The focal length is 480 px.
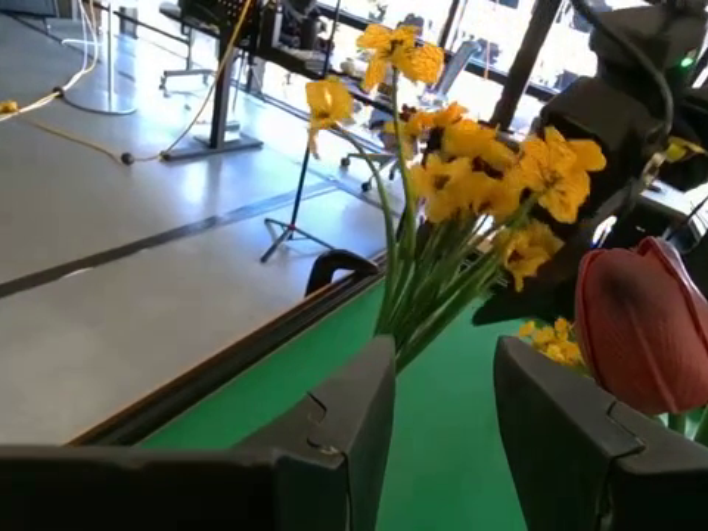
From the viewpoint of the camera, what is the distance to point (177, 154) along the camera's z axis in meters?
2.752

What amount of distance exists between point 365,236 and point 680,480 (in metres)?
2.497

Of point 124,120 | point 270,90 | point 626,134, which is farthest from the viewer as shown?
point 270,90

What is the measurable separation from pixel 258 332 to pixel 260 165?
258.0cm

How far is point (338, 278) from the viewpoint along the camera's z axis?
0.622 metres

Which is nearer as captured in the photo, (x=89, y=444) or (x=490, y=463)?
(x=89, y=444)

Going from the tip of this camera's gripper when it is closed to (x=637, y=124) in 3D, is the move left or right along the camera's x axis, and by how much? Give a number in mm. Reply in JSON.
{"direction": "right", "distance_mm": 141}

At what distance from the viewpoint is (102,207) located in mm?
2183

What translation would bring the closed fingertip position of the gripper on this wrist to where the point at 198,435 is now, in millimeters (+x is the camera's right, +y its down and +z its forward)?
(-142, 116, 281)

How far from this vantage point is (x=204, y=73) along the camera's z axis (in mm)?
3630

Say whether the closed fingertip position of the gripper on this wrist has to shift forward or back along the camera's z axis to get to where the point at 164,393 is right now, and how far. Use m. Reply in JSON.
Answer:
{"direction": "forward", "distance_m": 0.292}

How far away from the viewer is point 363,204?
286.4cm

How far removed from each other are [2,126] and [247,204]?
127.2cm

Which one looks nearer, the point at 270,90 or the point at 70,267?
the point at 70,267

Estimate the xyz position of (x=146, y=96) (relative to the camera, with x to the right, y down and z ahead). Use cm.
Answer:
(-140.2, -115.0, 337.5)

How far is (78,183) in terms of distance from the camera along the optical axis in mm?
2290

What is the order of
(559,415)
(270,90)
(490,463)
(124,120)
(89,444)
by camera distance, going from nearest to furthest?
(559,415) → (89,444) → (490,463) → (124,120) → (270,90)

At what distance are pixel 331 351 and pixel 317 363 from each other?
0.025m

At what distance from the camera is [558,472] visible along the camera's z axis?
6.7 centimetres

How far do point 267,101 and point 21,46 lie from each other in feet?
5.493

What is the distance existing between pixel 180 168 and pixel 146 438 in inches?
97.91

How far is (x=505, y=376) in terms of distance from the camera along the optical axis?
0.090 meters

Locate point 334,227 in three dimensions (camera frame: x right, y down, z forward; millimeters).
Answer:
(-98, -197, 2532)

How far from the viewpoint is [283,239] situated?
7.598 feet

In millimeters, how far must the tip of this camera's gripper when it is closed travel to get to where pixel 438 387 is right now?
415

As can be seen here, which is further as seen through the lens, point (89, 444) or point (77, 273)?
point (77, 273)

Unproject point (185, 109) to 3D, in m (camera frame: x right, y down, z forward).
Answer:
(-1.140, -1.059, 3.358)
